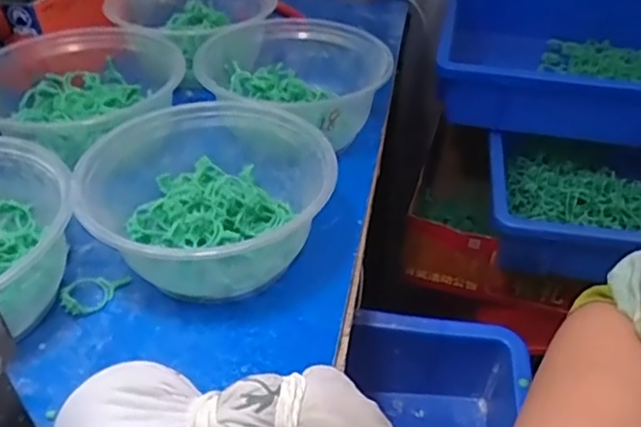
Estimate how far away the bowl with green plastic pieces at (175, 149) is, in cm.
35.4
